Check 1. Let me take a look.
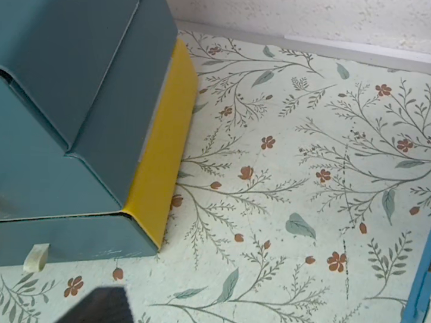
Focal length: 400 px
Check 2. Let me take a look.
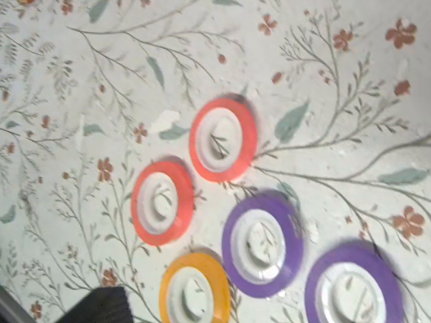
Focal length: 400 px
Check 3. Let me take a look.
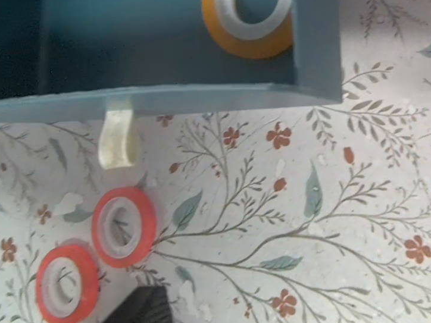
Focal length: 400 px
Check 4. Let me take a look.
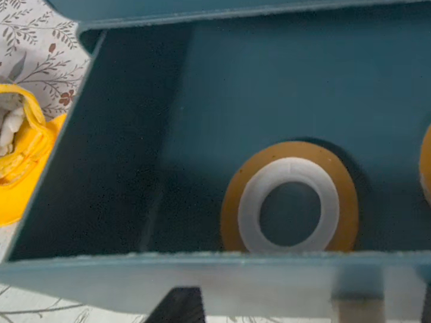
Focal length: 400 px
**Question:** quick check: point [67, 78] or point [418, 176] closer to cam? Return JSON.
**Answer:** {"estimate": "point [418, 176]"}

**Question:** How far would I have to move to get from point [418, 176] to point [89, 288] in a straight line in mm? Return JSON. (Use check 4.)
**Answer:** {"estimate_mm": 117}

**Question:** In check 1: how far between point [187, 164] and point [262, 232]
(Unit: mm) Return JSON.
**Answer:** {"estimate_mm": 119}

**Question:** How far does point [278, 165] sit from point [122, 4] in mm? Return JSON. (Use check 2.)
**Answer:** {"estimate_mm": 209}

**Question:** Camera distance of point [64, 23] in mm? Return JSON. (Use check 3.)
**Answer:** {"estimate_mm": 248}

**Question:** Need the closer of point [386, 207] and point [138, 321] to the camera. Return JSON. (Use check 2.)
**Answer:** {"estimate": "point [386, 207]"}

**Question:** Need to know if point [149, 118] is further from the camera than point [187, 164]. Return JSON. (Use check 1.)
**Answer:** {"estimate": false}

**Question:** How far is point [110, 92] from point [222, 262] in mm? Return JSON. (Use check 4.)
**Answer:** {"estimate_mm": 94}

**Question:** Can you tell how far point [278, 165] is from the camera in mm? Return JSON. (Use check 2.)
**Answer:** {"estimate_mm": 257}

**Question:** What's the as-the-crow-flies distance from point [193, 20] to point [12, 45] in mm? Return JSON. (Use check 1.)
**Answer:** {"estimate_mm": 419}

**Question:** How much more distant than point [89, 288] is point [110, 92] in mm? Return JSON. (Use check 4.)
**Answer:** {"estimate_mm": 33}

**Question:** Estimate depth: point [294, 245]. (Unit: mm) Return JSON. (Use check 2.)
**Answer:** {"estimate_mm": 240}

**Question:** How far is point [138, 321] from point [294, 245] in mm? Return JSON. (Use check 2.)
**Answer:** {"estimate_mm": 147}

